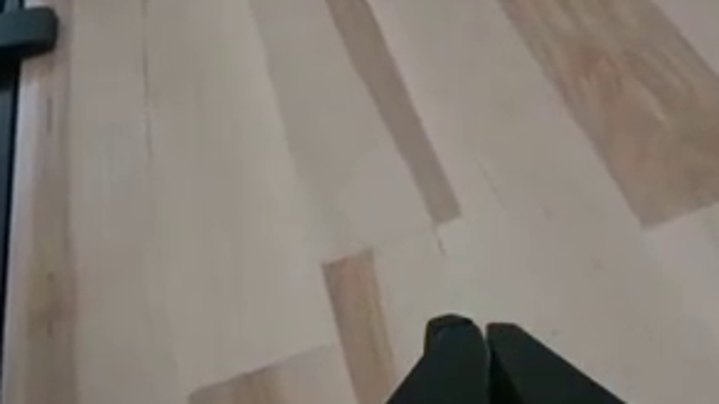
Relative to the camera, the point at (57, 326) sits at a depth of 23.9 centimeters.
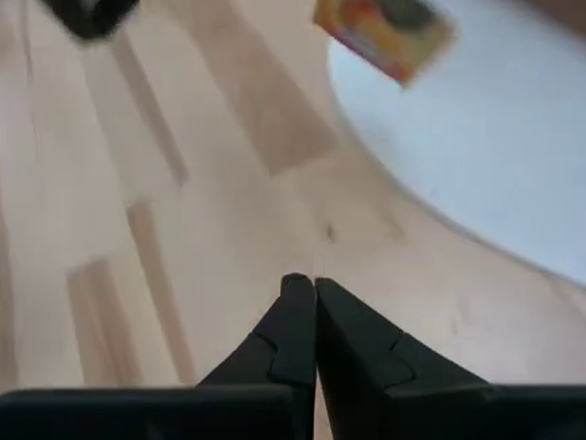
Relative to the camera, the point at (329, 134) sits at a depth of 26.9 centimeters.
